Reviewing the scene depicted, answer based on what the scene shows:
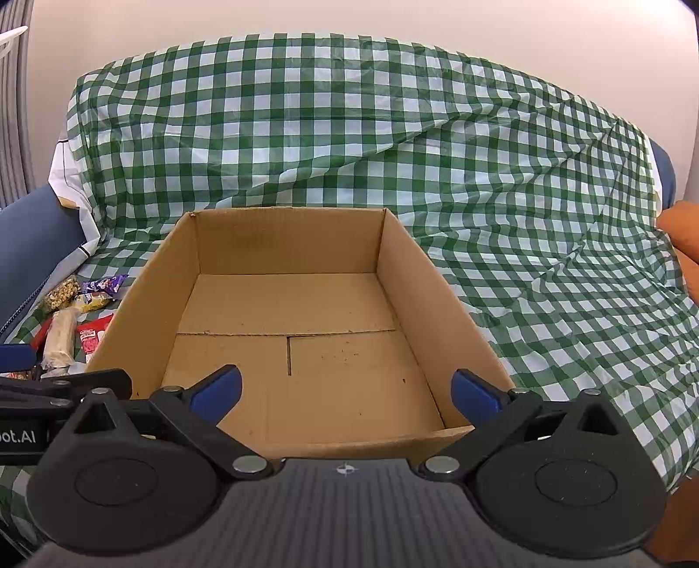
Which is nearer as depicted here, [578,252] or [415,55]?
[415,55]

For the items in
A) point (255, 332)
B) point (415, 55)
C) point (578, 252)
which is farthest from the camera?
point (578, 252)

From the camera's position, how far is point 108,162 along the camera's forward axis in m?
0.515

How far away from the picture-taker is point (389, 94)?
58.8cm

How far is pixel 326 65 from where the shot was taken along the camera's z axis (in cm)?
55.5

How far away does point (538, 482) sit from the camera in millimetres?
45

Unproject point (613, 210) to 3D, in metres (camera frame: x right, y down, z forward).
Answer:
(0.808, -0.246, 0.719)

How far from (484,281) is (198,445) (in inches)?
22.29

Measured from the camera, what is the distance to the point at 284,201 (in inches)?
24.88

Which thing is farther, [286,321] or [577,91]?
[577,91]

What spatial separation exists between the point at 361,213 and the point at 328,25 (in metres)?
0.554

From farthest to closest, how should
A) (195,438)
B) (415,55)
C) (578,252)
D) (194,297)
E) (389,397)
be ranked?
(578,252), (415,55), (194,297), (389,397), (195,438)

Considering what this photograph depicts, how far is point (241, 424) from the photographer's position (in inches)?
10.66

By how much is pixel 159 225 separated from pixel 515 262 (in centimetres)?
75.4

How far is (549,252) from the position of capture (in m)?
0.673

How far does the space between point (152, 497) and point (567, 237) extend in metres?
0.898

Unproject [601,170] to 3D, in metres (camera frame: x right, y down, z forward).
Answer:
(0.746, -0.355, 0.687)

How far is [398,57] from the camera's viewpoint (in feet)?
1.861

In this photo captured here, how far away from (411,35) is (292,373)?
80.4 centimetres

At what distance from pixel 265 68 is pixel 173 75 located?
0.208 m

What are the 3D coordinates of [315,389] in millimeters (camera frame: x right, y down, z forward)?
(-30, 95, 311)

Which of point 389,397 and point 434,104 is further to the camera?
point 434,104

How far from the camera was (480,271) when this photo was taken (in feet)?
1.903
